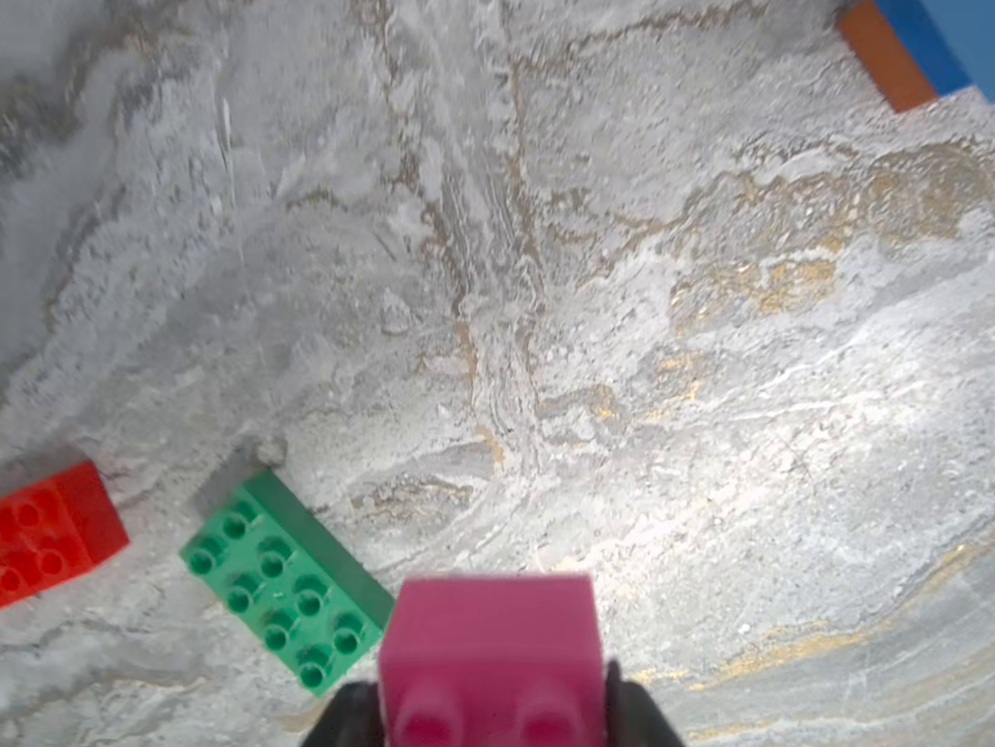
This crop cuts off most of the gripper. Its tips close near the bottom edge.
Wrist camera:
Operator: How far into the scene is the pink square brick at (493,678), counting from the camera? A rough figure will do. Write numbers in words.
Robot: eight centimetres
